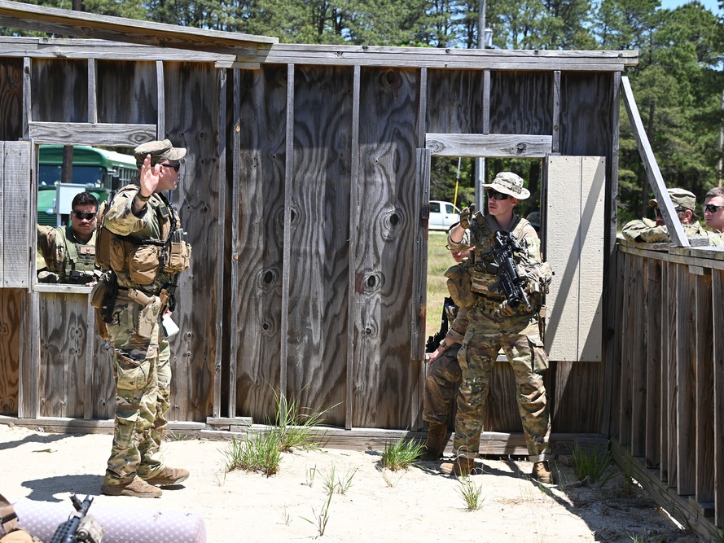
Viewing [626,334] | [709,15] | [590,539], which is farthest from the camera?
[709,15]

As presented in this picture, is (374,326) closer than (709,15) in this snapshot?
Yes

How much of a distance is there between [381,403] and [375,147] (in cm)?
197

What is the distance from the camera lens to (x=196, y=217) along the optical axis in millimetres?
6538

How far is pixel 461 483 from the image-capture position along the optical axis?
572cm

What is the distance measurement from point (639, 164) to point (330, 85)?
3466cm

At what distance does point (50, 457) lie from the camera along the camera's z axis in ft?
19.8

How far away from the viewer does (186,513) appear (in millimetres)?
3034

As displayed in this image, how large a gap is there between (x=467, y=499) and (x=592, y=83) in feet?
10.6

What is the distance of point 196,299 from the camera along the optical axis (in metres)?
6.57

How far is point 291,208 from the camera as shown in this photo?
6.50 meters

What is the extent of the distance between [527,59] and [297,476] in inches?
135

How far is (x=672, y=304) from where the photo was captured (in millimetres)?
4918

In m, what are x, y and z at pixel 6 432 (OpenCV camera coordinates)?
(-2.70, 1.23, 6.49)

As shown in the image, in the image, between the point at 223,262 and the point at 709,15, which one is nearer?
the point at 223,262

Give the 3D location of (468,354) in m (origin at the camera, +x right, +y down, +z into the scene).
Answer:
(0.75, 0.59, 5.95)

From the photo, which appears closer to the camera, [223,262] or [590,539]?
[590,539]

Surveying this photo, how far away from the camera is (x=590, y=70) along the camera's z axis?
6218 millimetres

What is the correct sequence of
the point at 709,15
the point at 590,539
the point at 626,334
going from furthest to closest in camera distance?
the point at 709,15
the point at 626,334
the point at 590,539

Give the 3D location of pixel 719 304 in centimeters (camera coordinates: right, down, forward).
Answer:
(177, 16, 414)

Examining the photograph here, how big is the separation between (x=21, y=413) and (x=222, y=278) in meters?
1.90

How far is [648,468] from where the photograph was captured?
17.7 feet

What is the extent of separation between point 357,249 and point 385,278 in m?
0.30
